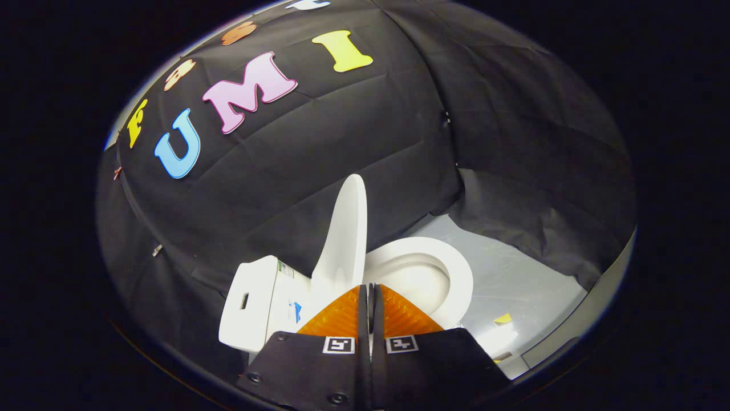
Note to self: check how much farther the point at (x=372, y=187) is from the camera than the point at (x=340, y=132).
approx. 7.4 inches
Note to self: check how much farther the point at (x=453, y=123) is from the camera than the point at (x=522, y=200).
approx. 3.9 inches
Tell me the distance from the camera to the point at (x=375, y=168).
approx. 32.5 inches
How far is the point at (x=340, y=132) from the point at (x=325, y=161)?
approx. 6.1 inches
